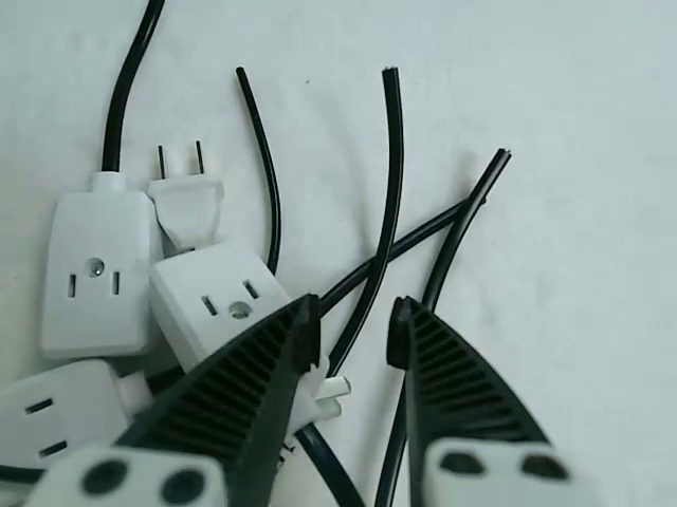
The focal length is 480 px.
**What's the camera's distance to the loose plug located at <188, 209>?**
approximately 15.2 cm

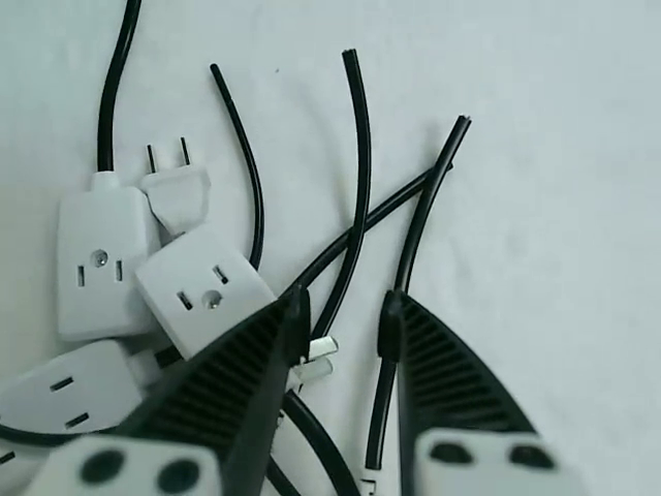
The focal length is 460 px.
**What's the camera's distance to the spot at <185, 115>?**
approximately 18.8 cm

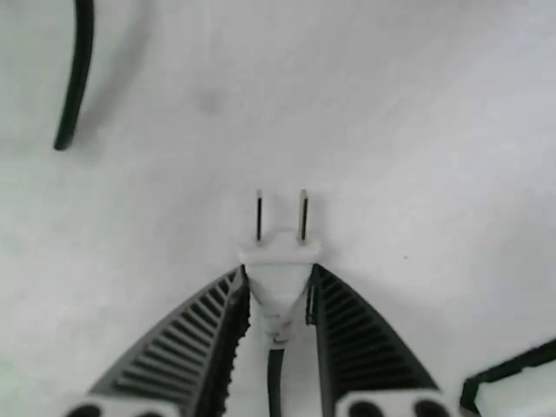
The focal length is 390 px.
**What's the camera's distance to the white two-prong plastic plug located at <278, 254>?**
approximately 11.9 cm

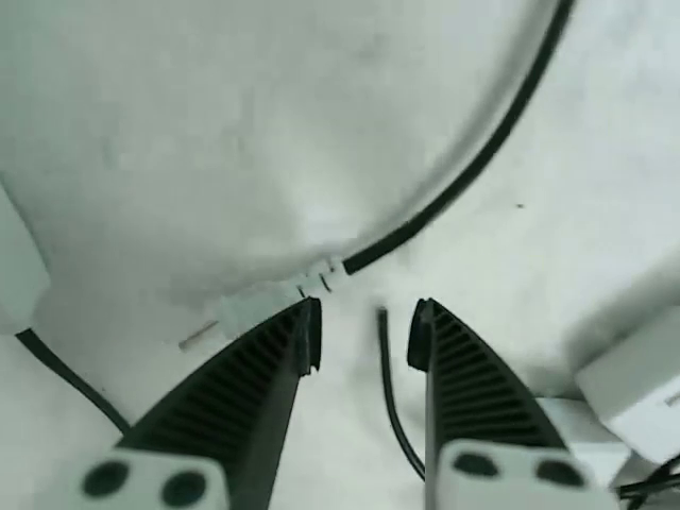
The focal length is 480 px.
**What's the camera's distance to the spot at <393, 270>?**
approximately 13.8 cm

